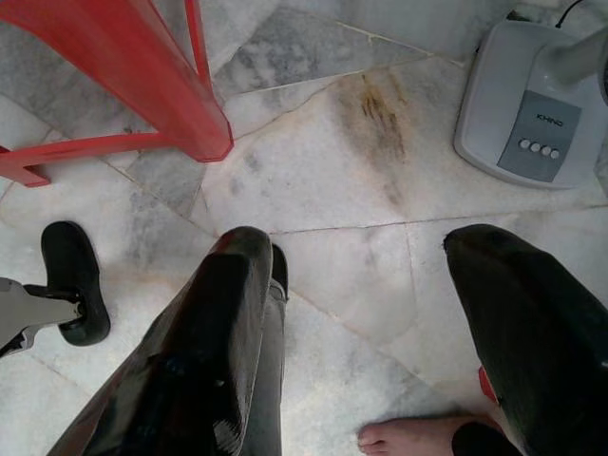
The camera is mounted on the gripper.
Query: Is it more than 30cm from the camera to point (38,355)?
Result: yes
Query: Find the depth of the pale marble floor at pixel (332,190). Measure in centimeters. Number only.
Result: 63.4
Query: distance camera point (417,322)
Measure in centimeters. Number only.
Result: 64.4
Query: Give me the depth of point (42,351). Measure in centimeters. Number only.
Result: 60.8
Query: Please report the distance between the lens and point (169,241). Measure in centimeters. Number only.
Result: 62.0
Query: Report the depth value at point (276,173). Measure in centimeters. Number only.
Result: 62.8
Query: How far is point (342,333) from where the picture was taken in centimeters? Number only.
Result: 63.5
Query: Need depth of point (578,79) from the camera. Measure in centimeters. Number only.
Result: 56.2
